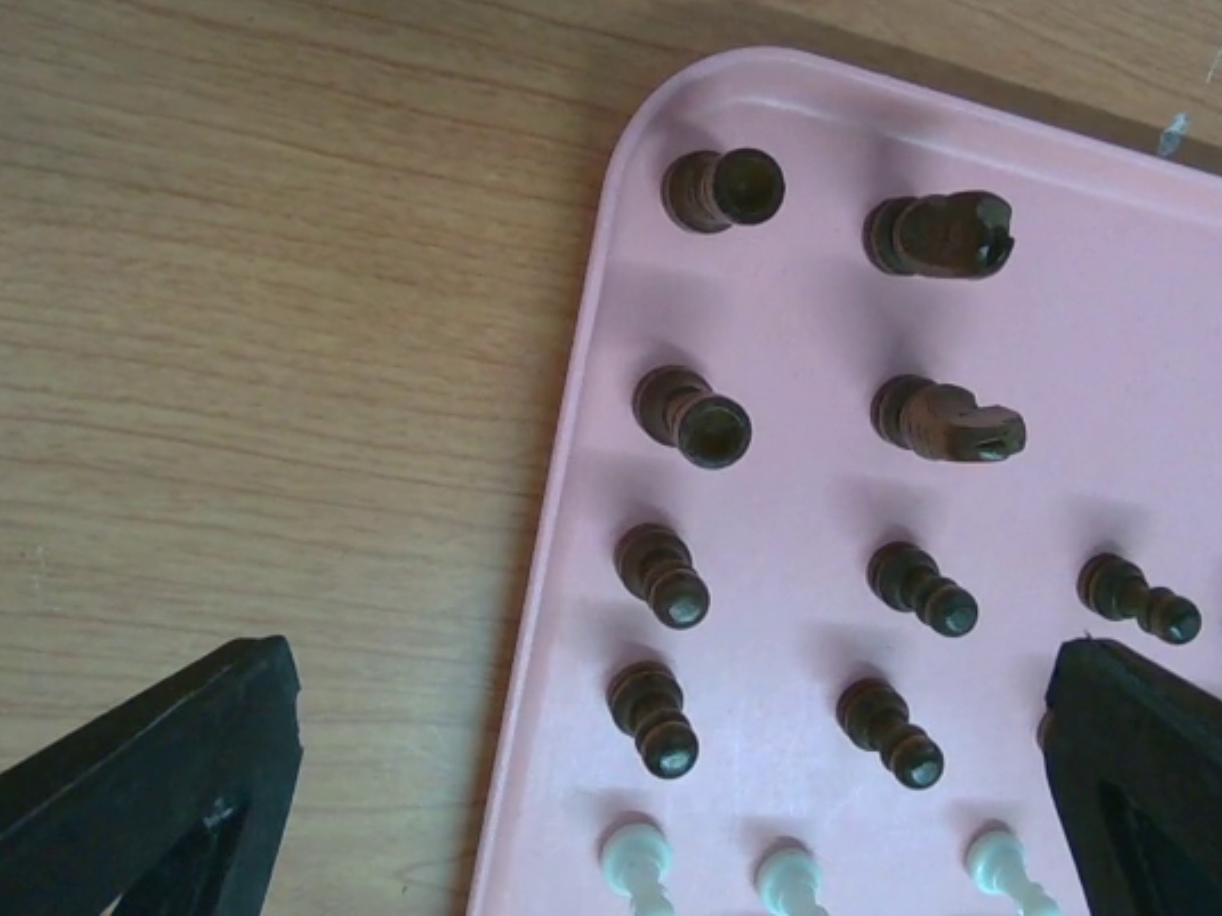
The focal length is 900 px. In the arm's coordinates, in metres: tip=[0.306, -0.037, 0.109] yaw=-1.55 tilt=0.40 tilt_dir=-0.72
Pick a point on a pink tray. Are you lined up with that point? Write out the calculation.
Pink tray: at (1191, 332)
Spot straight below the gripper: (557, 494)
Error right in the image ~ 0.162 m
Error up in the image ~ 0.026 m
Image right, in the arm's axes = (cos(yaw), sin(yaw)) = (cos(-1.55), sin(-1.55)) = (0.021, -1.000)
Image up, in the arm's axes = (-sin(yaw), cos(yaw)) = (1.000, 0.021)
Move = error right * image right + error up * image up = 0.162 * (0.021, -1.000) + 0.026 * (1.000, 0.021) = (0.029, -0.161) m
Goal = tip + move = (0.306, -0.037) + (0.029, -0.161) = (0.335, -0.198) m
Distance to move = sqrt(0.029**2 + (-0.161)**2) = 0.164 m
Lined up (within 0.02 m)? 0.164 >= 0.02, so no
